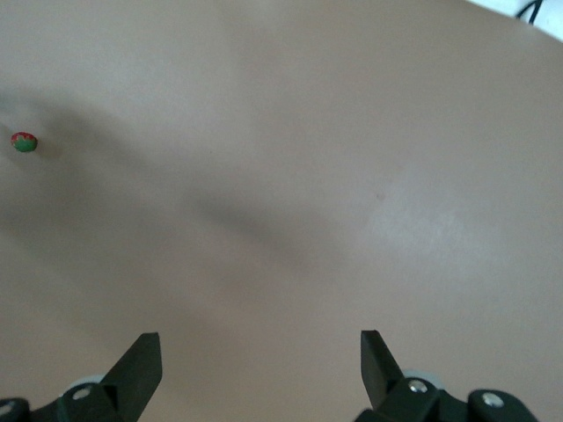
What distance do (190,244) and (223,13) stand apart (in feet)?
1.14

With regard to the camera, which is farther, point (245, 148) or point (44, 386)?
point (44, 386)

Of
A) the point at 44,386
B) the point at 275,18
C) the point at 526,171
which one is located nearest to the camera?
the point at 526,171

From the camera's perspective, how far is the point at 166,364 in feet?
1.69

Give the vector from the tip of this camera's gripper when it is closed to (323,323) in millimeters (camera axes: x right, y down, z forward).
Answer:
(66, 96, 313)

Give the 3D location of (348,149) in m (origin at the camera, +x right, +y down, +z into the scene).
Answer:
(0.089, -0.087, 0.468)

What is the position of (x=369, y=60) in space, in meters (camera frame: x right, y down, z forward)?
(0.118, -0.208, 0.462)

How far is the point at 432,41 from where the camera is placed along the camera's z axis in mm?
447

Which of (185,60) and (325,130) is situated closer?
(325,130)

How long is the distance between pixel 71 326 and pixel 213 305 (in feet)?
0.80

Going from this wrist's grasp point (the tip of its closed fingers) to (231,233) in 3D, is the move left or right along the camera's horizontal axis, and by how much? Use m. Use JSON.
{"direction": "left", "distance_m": 0.065}

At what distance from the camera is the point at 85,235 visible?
21.24 inches

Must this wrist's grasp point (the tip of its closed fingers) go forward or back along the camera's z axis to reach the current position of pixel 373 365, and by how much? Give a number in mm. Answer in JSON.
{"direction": "back", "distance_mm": 38}

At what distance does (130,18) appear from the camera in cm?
52.7

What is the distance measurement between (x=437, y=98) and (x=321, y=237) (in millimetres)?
242

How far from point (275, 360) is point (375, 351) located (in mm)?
397

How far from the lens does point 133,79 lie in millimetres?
526

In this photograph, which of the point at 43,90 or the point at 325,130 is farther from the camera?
the point at 43,90

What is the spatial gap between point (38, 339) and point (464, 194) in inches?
27.00

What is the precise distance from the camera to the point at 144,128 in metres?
0.52

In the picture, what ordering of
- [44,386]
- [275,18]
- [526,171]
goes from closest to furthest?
[526,171], [275,18], [44,386]

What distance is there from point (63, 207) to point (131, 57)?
10.34 inches

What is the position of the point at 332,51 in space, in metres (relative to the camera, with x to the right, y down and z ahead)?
(0.068, -0.224, 0.471)

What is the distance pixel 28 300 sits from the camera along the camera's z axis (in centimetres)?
55.5

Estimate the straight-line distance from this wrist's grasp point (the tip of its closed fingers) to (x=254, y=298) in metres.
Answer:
0.34

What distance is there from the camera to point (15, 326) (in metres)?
0.56

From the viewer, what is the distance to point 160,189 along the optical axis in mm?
517
